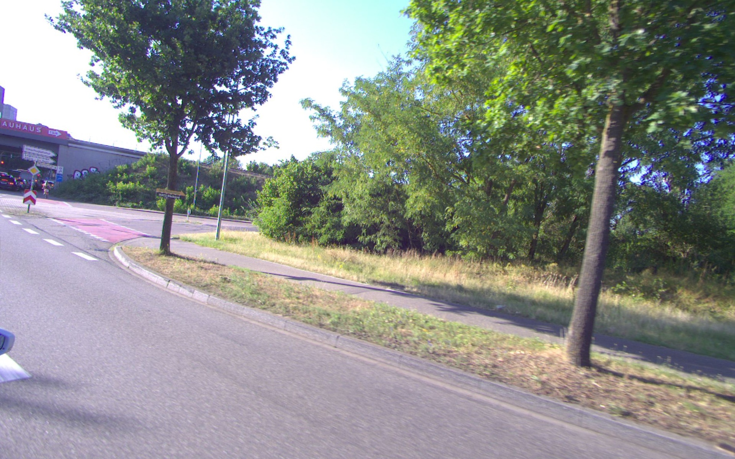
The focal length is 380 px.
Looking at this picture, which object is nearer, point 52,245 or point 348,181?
point 52,245

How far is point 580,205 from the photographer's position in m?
17.6

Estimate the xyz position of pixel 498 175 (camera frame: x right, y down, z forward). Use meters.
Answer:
(4.90, -2.34, 14.34)

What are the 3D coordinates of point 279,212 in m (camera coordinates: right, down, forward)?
(-5.03, -1.48, 21.23)

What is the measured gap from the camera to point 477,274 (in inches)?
592

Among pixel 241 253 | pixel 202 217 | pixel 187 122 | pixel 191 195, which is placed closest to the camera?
pixel 187 122

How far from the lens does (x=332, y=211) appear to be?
20.8 m

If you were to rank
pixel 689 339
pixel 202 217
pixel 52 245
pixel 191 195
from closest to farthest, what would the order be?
pixel 689 339 → pixel 52 245 → pixel 202 217 → pixel 191 195

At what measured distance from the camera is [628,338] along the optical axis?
7396 millimetres

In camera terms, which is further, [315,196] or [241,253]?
[315,196]

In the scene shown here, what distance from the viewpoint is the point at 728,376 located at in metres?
5.60

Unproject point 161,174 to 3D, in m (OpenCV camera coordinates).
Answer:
(-26.31, -7.95, 47.77)

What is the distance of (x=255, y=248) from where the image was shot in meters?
16.9

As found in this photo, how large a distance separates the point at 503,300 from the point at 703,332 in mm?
4061

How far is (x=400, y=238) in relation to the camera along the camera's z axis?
18.9 meters

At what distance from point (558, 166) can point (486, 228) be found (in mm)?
7410

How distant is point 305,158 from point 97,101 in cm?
1227

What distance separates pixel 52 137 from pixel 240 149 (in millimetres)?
51936

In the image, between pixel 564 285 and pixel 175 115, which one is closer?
pixel 175 115

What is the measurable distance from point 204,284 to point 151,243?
35.4 ft

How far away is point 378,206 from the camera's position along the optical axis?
57.0ft

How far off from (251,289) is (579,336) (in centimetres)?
543

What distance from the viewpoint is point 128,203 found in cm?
4143
